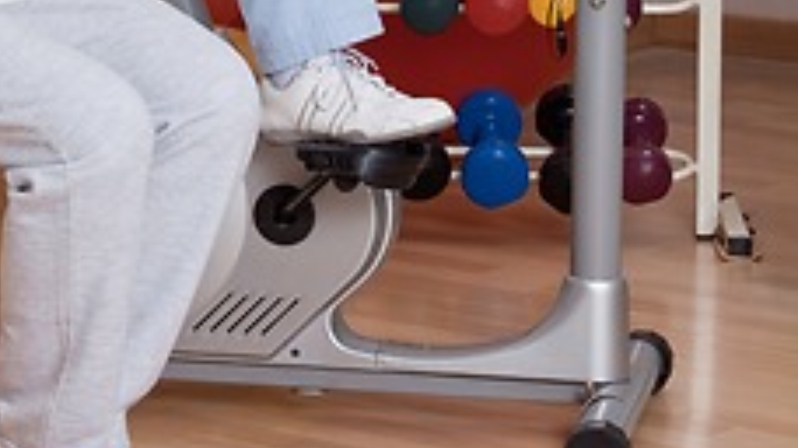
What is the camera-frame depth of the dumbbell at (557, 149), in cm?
348.0
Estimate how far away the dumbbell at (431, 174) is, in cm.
330.2
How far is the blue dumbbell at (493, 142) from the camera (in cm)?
327.9
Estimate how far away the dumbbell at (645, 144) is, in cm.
341.4
